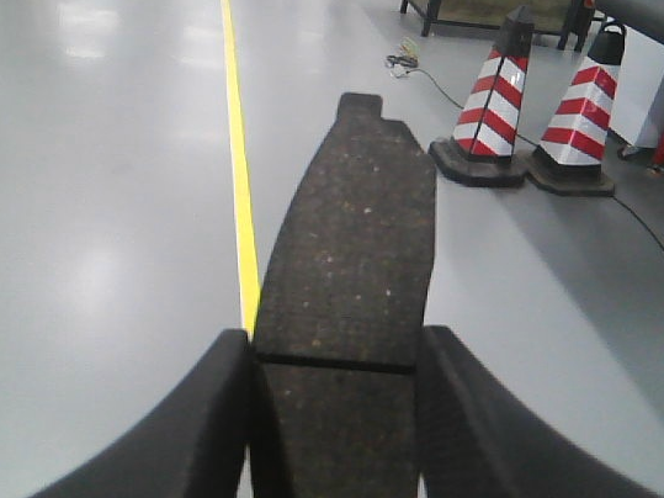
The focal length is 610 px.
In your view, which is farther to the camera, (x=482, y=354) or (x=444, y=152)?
(x=444, y=152)

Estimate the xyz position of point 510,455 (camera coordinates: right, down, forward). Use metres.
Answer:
(0.025, 0.029, 0.087)

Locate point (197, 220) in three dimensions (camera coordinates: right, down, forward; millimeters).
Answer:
(-426, -92, 1927)

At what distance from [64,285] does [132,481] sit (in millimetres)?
1659

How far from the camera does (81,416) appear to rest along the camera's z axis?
128.8 centimetres

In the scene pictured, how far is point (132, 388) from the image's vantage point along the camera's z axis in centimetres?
136.0

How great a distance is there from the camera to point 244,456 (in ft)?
0.420

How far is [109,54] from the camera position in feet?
9.865

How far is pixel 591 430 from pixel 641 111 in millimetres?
1766

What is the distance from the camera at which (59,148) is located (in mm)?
2184

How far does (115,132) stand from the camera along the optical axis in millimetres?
2342

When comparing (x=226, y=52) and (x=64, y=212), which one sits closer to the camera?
(x=64, y=212)

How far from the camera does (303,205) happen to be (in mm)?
255

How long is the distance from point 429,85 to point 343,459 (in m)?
3.237

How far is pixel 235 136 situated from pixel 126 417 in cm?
141.6

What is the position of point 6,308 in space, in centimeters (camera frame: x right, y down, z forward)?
(-79.0, 14.4, 150.4)

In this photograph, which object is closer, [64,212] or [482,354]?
[482,354]

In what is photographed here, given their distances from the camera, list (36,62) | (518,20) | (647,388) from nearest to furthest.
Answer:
1. (647,388)
2. (518,20)
3. (36,62)

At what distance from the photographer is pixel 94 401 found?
1.322 m

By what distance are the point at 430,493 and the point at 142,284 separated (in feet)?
5.294

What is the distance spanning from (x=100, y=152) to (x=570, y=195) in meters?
1.825

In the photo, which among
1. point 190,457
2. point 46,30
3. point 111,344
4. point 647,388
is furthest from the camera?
point 46,30

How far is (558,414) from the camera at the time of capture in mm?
1485
